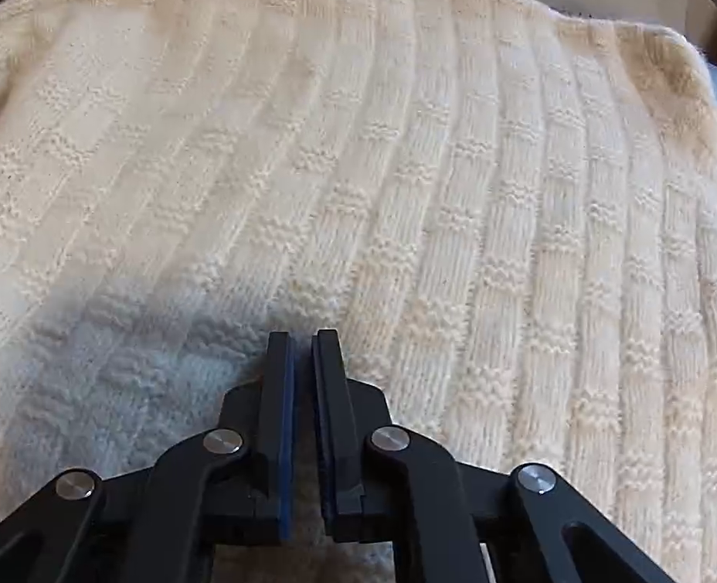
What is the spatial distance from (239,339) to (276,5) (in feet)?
0.590

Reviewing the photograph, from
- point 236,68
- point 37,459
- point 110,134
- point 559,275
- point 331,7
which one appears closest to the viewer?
point 37,459

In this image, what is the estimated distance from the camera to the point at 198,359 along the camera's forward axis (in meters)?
0.116

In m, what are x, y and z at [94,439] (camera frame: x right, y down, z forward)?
(-0.063, 0.039, 0.100)

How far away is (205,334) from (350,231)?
51 millimetres

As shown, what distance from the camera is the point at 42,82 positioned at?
0.535 feet

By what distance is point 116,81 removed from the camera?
6.80 inches

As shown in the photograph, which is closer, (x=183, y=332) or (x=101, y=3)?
(x=183, y=332)

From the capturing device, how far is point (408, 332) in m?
0.123

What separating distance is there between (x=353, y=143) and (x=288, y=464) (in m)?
0.116

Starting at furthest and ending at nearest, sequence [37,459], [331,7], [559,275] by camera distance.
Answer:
1. [331,7]
2. [559,275]
3. [37,459]

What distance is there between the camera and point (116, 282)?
0.124m

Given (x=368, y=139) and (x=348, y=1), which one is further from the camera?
(x=348, y=1)

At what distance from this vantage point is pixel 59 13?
169 millimetres

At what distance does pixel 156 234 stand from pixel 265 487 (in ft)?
0.296

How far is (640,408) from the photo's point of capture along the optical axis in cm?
11.3

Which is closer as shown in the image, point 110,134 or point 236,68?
point 110,134

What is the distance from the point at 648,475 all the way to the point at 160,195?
0.168m

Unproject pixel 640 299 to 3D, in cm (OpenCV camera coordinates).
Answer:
(9.0, 0.5, 13.2)

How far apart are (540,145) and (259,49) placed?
12.8cm

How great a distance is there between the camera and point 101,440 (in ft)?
0.330

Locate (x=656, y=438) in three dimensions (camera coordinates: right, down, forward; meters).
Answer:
(0.083, 0.042, 0.108)

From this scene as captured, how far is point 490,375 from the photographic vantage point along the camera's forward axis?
118 mm
